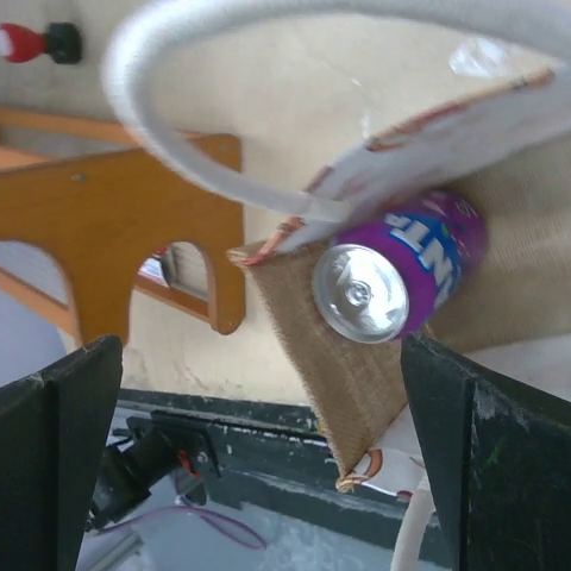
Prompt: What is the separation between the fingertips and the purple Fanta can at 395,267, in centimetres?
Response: 9.7

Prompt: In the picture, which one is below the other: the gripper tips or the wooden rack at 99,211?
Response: the gripper tips

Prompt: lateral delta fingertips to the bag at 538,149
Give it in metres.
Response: right 0.153

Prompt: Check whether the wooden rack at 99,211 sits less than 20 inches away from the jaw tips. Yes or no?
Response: yes

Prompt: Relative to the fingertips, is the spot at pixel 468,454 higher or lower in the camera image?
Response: lower

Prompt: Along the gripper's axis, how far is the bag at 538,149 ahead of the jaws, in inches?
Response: 5.6

